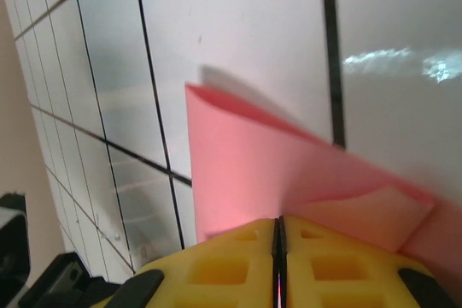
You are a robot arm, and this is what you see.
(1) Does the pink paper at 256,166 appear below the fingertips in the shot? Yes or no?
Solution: No.
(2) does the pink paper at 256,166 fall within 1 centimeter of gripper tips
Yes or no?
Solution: No.
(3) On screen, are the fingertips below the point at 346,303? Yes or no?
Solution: No.
